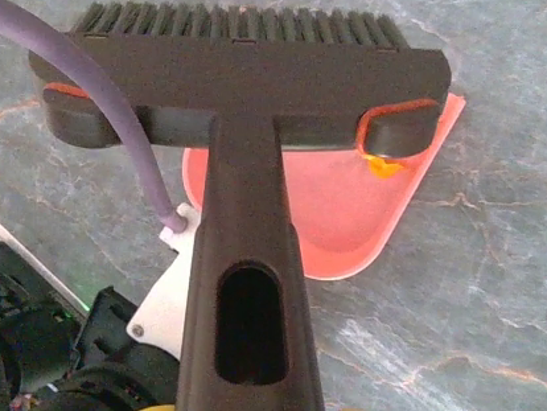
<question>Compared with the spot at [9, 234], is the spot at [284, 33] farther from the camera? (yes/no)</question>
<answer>no</answer>
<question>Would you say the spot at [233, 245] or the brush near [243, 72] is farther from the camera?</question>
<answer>It would be the brush near [243, 72].</answer>
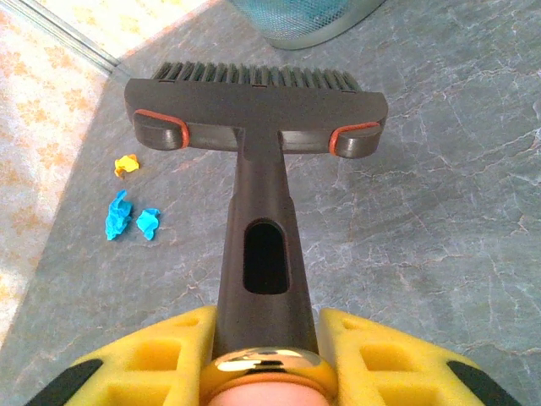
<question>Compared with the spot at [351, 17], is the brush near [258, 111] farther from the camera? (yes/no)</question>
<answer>no</answer>
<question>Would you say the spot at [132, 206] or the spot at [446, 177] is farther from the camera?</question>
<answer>It would be the spot at [132, 206].</answer>
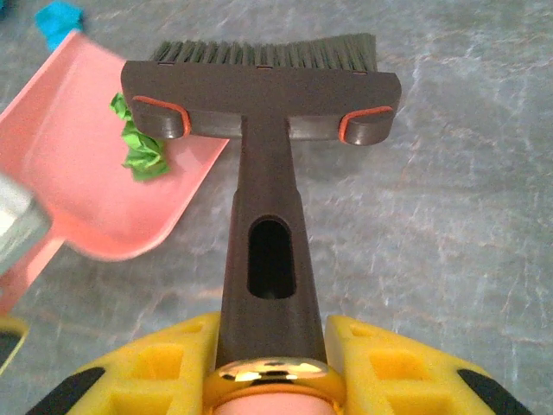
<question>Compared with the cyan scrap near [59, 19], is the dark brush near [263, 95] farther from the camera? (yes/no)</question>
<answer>no</answer>
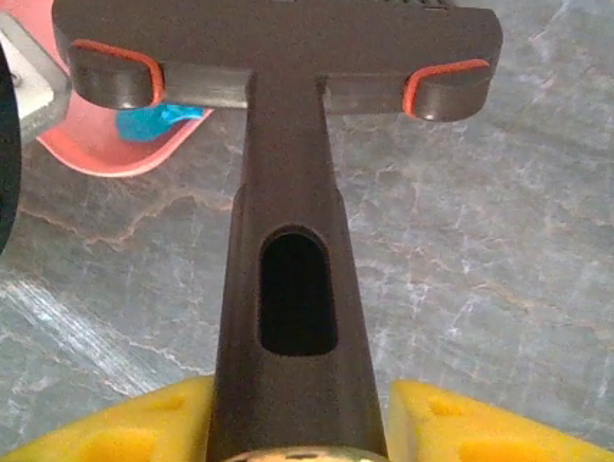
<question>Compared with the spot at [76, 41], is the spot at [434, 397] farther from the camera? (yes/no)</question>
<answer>no</answer>
